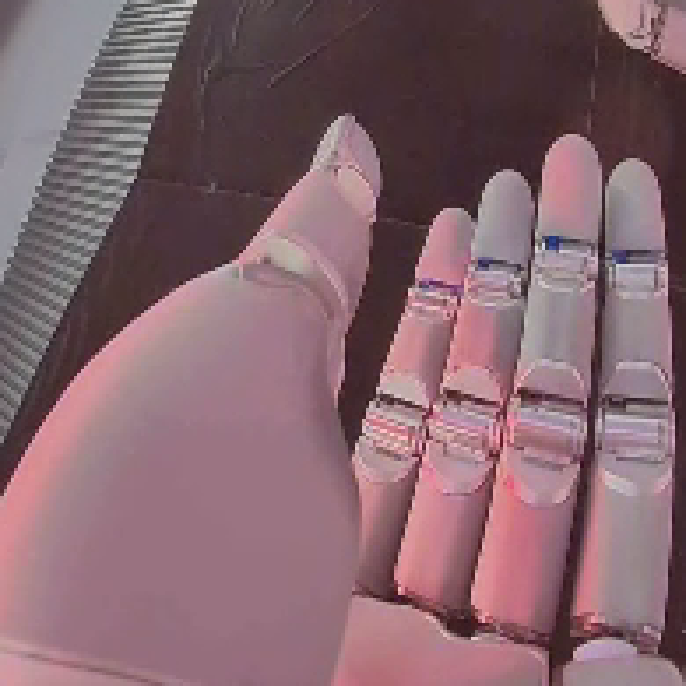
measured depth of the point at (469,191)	79.6 cm.
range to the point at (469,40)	86.7 cm.
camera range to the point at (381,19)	95.4 cm.
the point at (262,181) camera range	96.0 cm.
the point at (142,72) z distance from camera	126.7 cm.
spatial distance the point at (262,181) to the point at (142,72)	65.4 cm.
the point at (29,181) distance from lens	139.2 cm.
